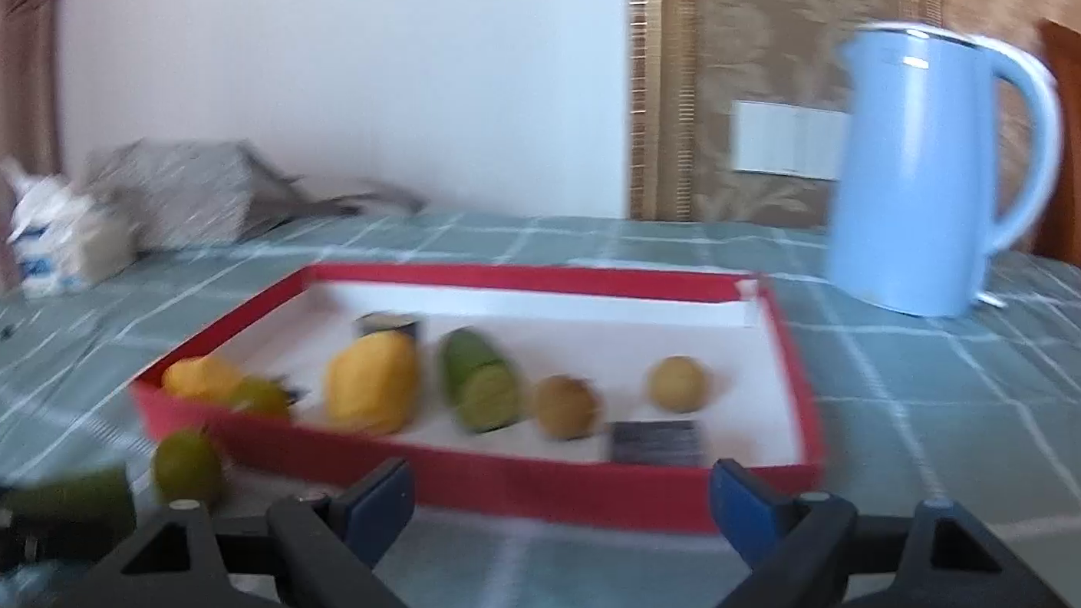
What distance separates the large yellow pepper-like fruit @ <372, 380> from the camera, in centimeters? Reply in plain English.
The estimated depth of the large yellow pepper-like fruit @ <372, 380> from the camera is 25.1 centimeters.
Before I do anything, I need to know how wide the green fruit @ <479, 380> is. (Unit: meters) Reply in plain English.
Measured across, the green fruit @ <479, 380> comes to 0.033 meters.
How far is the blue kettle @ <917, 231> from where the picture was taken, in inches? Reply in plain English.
From the lens, the blue kettle @ <917, 231> is about 15.3 inches away.
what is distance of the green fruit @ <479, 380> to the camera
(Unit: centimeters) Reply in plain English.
Measured from the camera, the green fruit @ <479, 380> is 25.3 centimeters away.
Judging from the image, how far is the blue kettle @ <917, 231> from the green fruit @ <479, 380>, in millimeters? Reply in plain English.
The blue kettle @ <917, 231> and the green fruit @ <479, 380> sit about 362 millimeters from each other.
